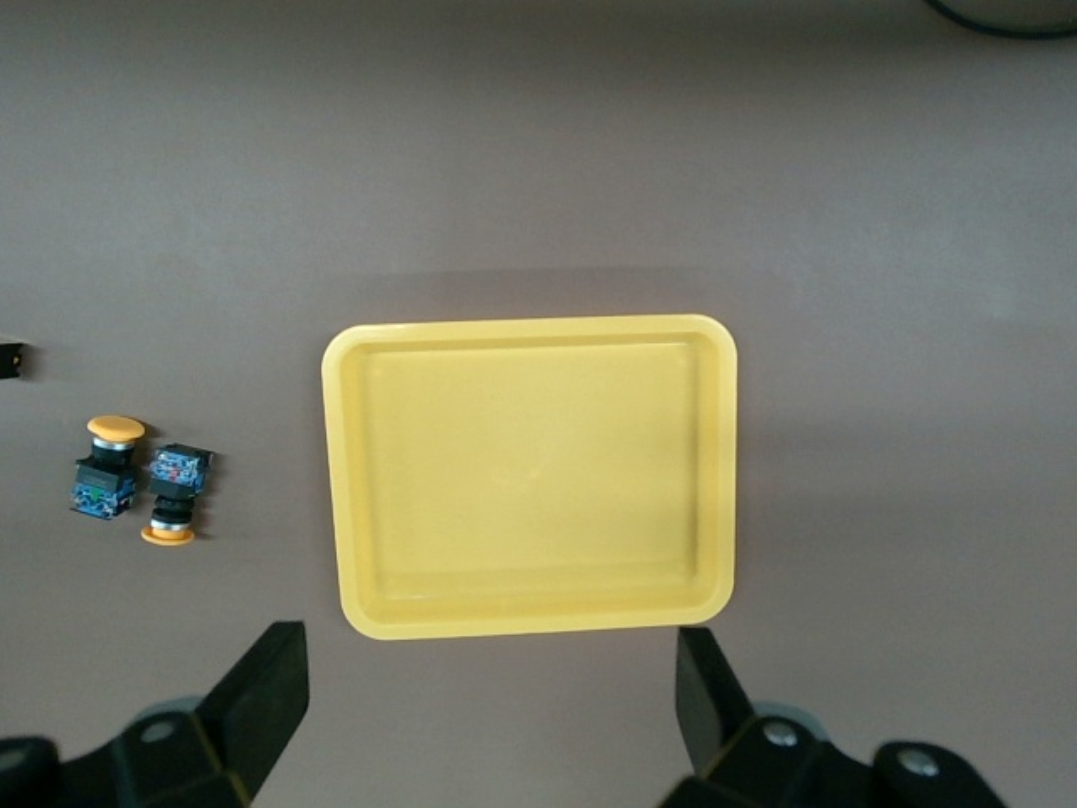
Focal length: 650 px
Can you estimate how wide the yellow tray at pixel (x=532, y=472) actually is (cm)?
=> The real-world width of the yellow tray at pixel (x=532, y=472) is close to 33.3 centimetres.
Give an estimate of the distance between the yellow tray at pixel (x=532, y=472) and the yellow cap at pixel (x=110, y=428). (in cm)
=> Measured point to point, the yellow tray at pixel (x=532, y=472) and the yellow cap at pixel (x=110, y=428) are 34.4 centimetres apart.
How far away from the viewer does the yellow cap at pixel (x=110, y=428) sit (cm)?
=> The yellow cap at pixel (x=110, y=428) lies at roughly 51.8 centimetres from the camera.
